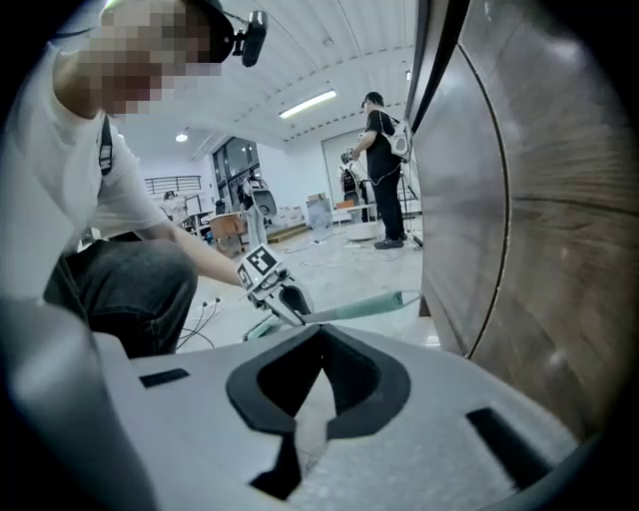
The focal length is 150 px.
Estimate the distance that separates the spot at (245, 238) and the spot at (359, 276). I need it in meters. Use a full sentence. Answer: Going straight from the spot at (245, 238) to the spot at (359, 276) covers 2.81 m.
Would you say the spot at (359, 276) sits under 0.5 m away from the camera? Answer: Nope
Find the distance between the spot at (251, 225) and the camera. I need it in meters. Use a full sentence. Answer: Along the camera's viewing axis, the spot at (251, 225) is 2.08 m out.
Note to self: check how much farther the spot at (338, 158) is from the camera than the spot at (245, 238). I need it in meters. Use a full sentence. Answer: Along the optical axis, the spot at (338, 158) is offset behind the spot at (245, 238) by 1.10 m.
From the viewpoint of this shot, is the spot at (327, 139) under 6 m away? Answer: Yep
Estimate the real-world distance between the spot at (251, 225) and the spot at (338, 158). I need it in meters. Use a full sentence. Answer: The Euclidean distance from the spot at (251, 225) to the spot at (338, 158) measures 3.54 m.
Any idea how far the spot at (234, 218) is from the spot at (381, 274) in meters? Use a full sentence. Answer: The vector from the spot at (234, 218) to the spot at (381, 274) has a length of 2.57 m.
